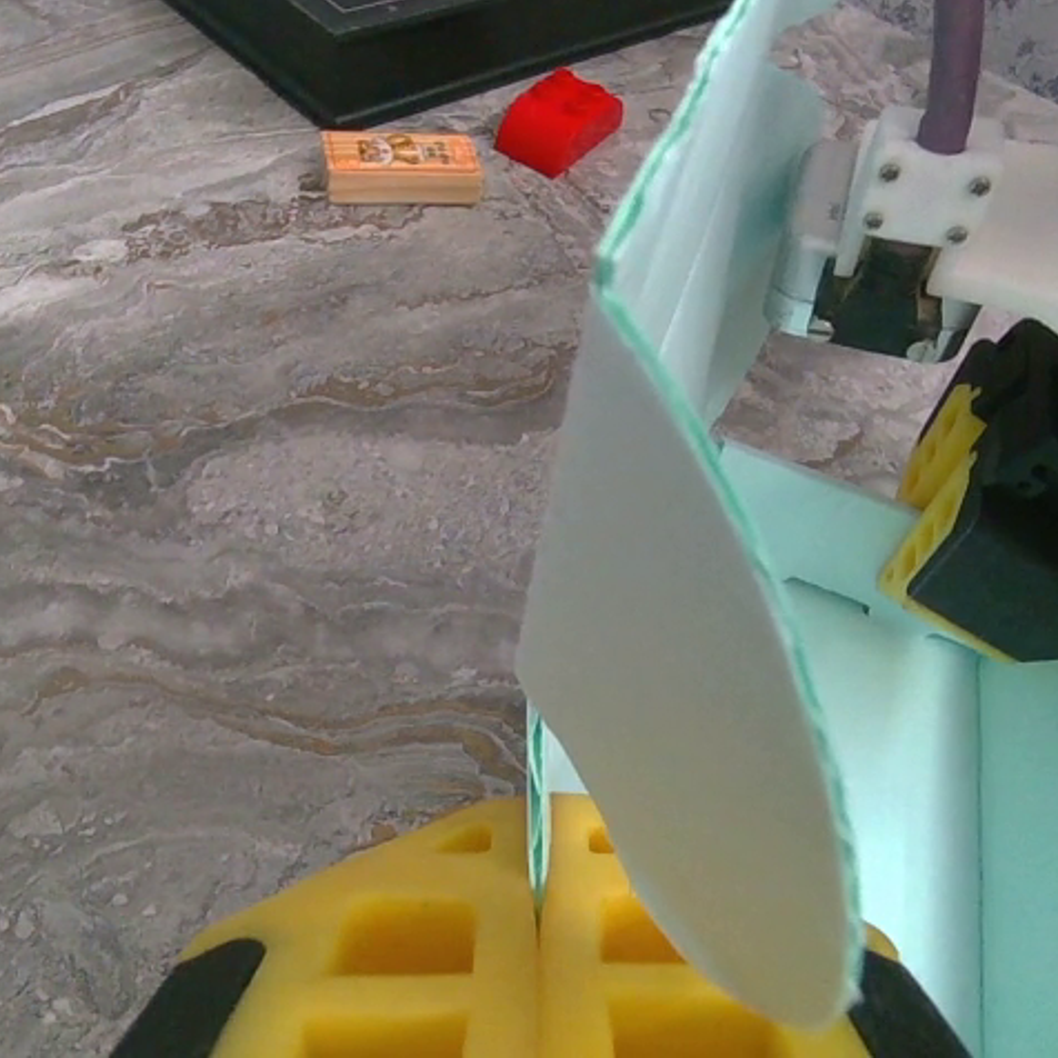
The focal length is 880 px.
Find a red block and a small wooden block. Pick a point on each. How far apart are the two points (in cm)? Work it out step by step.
Red block: pixel (567, 114), depth: about 37.3 cm
Small wooden block: pixel (374, 167), depth: about 33.3 cm
Difference in the image plane: about 8.6 cm
Depth difference = 37.3 - 33.3 = 4.0 cm
Distance = sqrt(difference in the image plane^2 + depth difference^2) = sqrt(8.6^2 + 4.0^2) = 9.5 cm
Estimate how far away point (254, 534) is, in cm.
24.4
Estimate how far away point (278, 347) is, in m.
0.29
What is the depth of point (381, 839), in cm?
20.2
